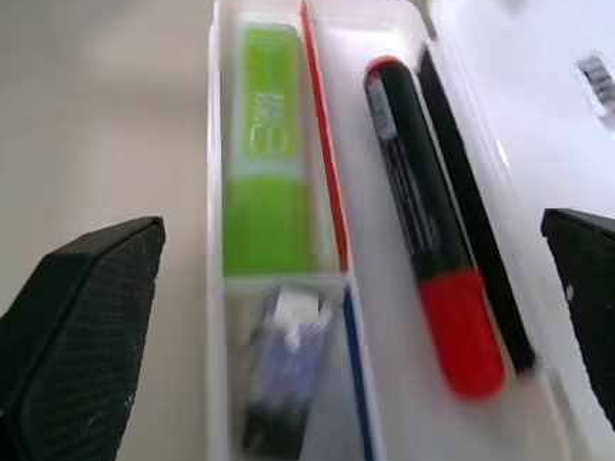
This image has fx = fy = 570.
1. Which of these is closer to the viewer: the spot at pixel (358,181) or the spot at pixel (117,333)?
the spot at pixel (117,333)
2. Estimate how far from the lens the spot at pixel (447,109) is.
20 centimetres
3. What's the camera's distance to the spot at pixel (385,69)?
20 centimetres
